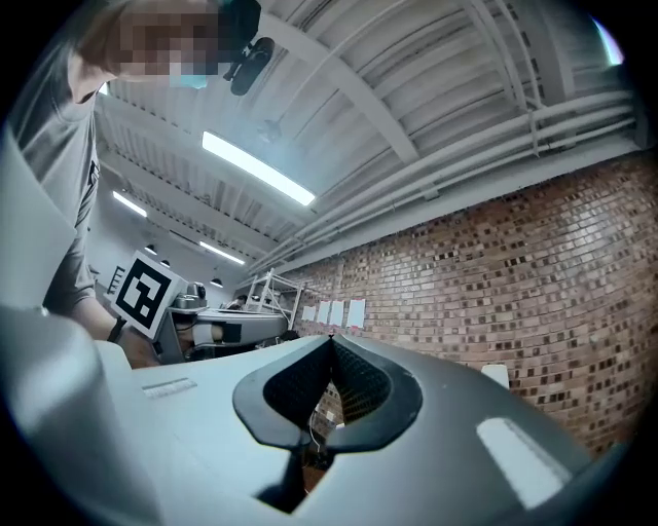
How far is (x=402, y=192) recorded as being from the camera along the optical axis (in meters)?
1.335

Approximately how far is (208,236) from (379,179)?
5187 mm

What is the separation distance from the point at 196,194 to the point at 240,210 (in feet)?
3.450

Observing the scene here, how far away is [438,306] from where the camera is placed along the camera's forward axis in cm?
102.1

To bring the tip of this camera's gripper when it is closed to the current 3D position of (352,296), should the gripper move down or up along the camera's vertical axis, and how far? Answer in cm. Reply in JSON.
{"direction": "down", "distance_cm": 37.6}

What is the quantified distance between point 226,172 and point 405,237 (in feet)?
8.015

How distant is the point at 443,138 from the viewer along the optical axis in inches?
42.63

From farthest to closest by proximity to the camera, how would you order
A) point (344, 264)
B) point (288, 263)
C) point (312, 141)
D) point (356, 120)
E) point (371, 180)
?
point (288, 263)
point (344, 264)
point (371, 180)
point (312, 141)
point (356, 120)

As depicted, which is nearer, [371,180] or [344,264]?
[371,180]

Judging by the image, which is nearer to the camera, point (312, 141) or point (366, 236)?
point (312, 141)

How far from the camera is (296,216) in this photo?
8.015 ft

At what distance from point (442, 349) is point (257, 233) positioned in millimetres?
3818

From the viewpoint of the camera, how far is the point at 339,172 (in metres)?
1.757

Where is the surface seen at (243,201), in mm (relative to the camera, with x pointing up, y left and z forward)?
(1066, 1613, 2556)

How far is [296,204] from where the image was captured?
2.378 metres

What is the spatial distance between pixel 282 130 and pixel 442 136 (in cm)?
164.3

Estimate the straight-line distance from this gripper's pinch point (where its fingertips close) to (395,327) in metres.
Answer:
1.353

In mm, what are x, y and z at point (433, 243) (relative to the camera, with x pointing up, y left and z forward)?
(141, -942, 1265)

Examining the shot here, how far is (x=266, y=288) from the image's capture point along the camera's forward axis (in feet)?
7.382

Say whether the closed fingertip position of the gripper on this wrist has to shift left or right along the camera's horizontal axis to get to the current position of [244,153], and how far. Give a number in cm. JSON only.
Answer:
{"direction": "left", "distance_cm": 72.0}

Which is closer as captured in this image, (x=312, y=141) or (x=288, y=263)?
(x=312, y=141)

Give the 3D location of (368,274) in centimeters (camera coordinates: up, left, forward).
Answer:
(-17.4, -42.9, 170.8)

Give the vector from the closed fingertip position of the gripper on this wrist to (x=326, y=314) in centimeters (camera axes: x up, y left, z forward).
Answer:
(-66.4, 4.4, 182.3)

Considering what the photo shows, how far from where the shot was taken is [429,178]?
1.128 meters

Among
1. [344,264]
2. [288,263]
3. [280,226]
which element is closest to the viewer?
[344,264]

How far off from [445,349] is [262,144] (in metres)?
2.663

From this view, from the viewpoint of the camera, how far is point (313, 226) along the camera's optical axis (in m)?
2.157
